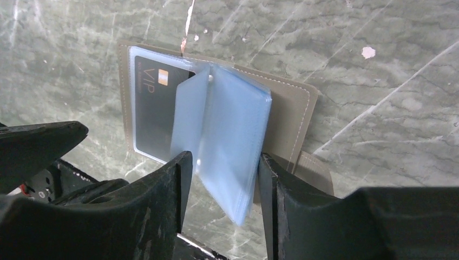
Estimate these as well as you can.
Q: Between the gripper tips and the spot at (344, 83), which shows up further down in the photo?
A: the gripper tips
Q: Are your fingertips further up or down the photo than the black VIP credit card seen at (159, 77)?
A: down
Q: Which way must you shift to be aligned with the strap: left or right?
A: right
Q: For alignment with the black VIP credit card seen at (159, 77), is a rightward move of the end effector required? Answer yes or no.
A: no
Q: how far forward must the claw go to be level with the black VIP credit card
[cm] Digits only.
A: 6.1
